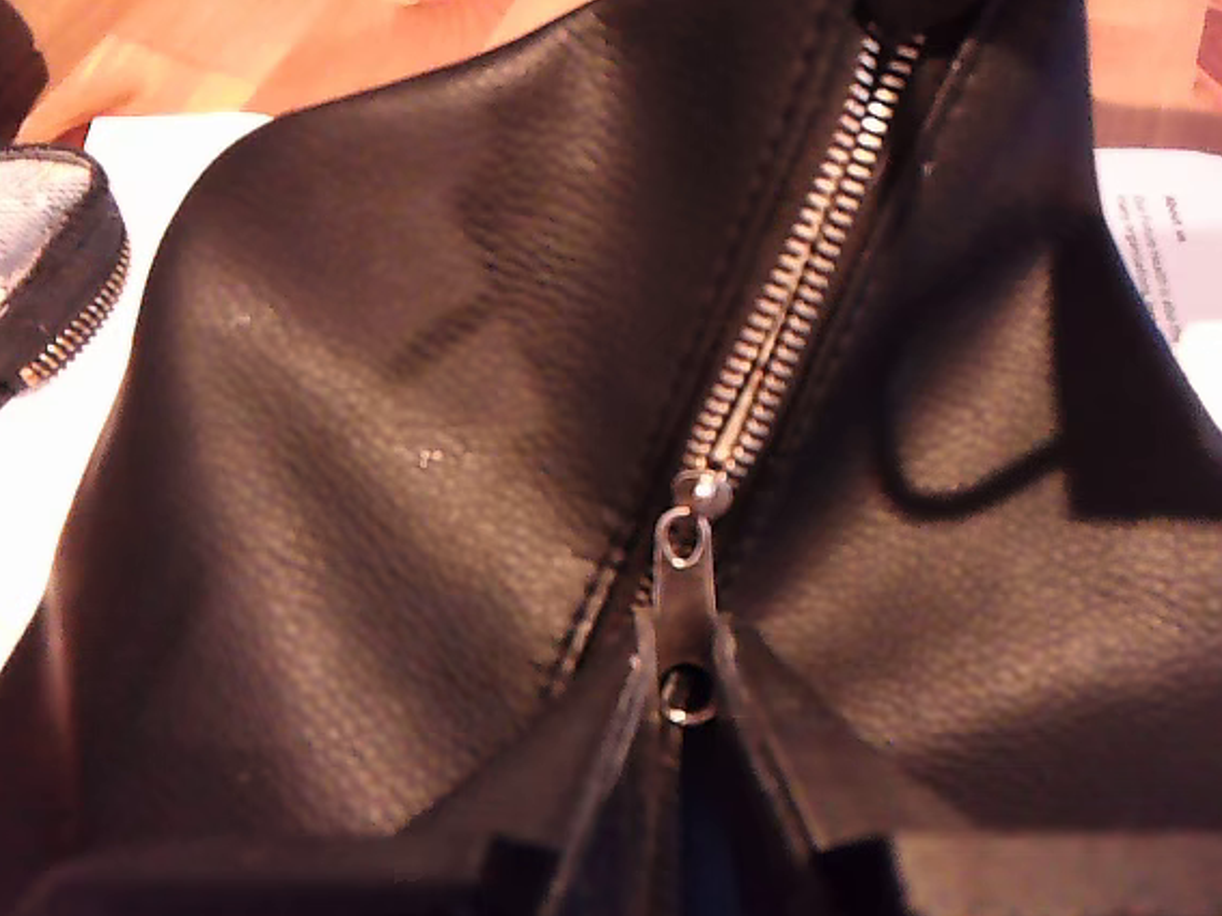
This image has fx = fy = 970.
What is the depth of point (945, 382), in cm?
14.3
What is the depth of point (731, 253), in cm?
12.6
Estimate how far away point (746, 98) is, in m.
0.13
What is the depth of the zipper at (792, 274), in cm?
12.1
